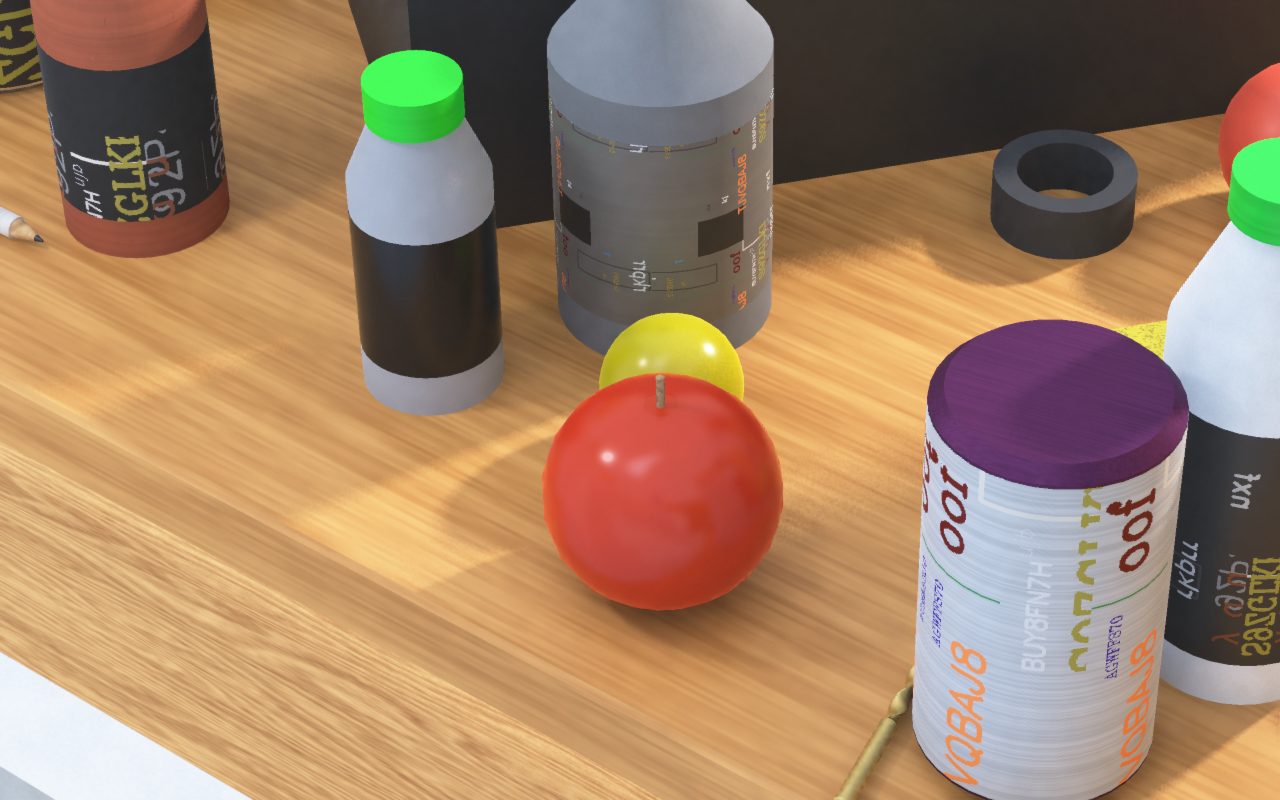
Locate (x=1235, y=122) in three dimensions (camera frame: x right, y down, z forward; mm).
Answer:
(193, -90, 1054)

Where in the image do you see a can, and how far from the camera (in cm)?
(1045, 559), 81.4 cm

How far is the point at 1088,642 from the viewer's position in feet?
2.733

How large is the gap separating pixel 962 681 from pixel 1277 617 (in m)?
0.096

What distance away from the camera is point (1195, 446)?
0.858 metres

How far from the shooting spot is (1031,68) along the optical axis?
43.24 inches

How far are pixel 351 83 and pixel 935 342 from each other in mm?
250

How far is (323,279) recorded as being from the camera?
1066 mm

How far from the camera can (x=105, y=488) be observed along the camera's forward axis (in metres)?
1.023

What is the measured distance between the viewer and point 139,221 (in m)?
1.068

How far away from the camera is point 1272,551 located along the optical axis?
86.9cm

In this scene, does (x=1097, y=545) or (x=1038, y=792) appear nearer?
(x=1097, y=545)

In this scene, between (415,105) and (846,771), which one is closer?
(846,771)

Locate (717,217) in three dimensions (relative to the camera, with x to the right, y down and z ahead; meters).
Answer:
(0.024, -0.056, 0.996)

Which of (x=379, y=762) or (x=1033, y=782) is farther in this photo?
(x=379, y=762)

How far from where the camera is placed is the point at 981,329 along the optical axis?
1039mm

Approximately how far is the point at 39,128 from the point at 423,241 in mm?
229

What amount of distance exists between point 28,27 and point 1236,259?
1.596ft
